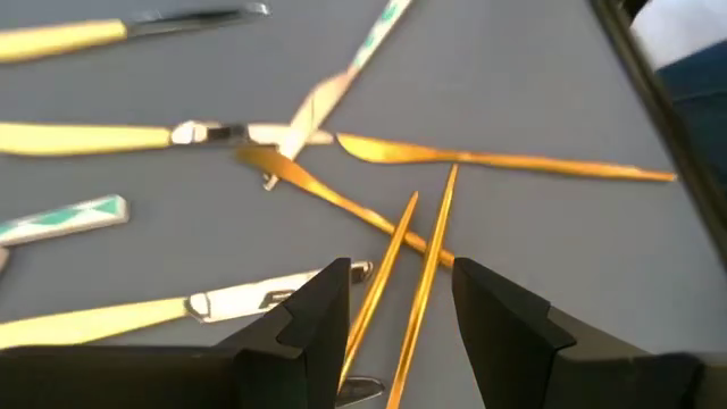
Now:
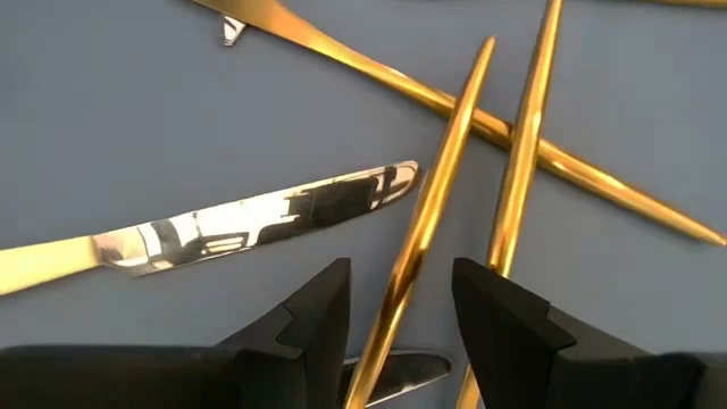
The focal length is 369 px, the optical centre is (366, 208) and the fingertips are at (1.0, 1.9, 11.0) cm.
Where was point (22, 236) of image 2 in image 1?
[144, 296]
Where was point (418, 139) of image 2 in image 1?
[372, 248]
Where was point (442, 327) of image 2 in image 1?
[378, 364]
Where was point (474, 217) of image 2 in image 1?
[402, 297]
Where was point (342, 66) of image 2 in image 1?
[331, 204]
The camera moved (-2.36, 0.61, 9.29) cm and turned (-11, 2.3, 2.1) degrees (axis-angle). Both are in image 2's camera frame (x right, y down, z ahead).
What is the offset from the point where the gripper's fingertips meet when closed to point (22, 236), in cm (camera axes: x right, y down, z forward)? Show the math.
In image 1: (144, 296)
Lens distortion: small
With the camera's turn undone = (144, 296) rotated by (11, -2.3, -2.1) degrees = (132, 233)
Disparity in x = 132 - 22 = 110 px
Pixels from centre = 132 - 366 = -234 px
Depth = (focal length · move right - pixels from centre · move ahead) / disparity = (369 · (-2.36) - (-234) · 9.29) / 110 = (-870.84 - (-2173.86)) / 110 = 1303.02 / 110 = 11.8 cm
Right of the camera ≈ -11.2 cm
Down from the camera ≈ 0.9 cm
Offset = (right, down, depth) - fingertips = (-11.2, 0.9, 11.8) - (1.0, 1.9, 11.0) = (-12.2, -1.0, 0.8) cm
Between the fingers? no
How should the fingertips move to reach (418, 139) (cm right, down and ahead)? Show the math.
In image 1: (372, 248)
Lens distortion: small
With the camera's turn undone = (372, 248) rotated by (11, -2.3, -2.1) degrees = (357, 177)
Disparity in x = 357 - 418 = -61 px
Pixels from centre = 357 - 366 = -9 px
Depth = (focal length · move right - pixels from centre · move ahead) / disparity = (369 · (-2.36) - (-9) · 9.29) / (-61) = (-870.84 - (-83.61)) / (-61) = -787.23 / (-61) = 12.9 cm
Right of the camera = (x - centre x) · depth / focal length = (418 - 366) · 12.9 / 369 = 1.8 cm
Down from the camera = (y - centre y) · depth / focal length = (139 - 208) · 12.9 / 369 = -2.4 cm
Offset = (right, down, depth) - fingertips = (1.8, -2.4, 12.9) - (1.0, 1.9, 11.0) = (0.8, -4.3, 1.9) cm
Between the fingers? no
